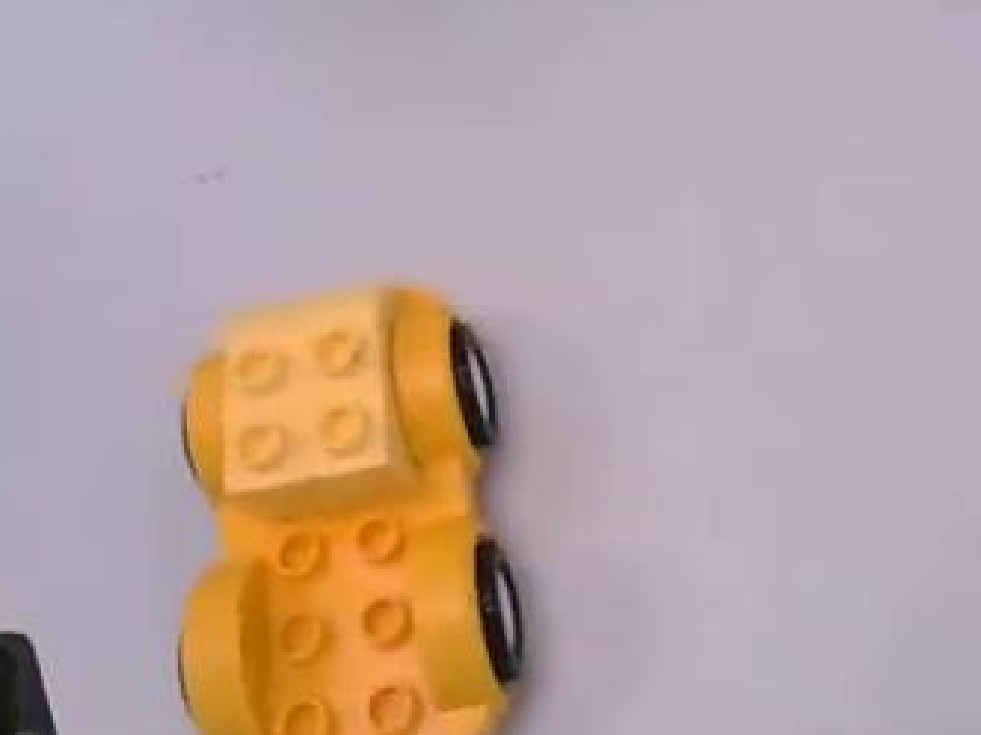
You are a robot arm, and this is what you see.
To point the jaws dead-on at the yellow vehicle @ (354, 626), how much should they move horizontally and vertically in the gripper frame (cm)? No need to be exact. Left 5 cm, down 9 cm.
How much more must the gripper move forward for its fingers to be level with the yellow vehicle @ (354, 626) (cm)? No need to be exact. 10 cm.
